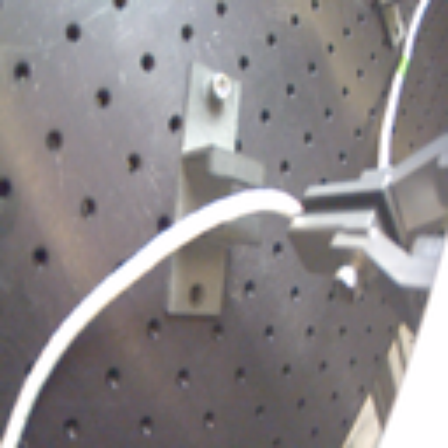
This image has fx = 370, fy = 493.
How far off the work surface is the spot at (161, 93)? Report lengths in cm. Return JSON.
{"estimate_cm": 0.0}
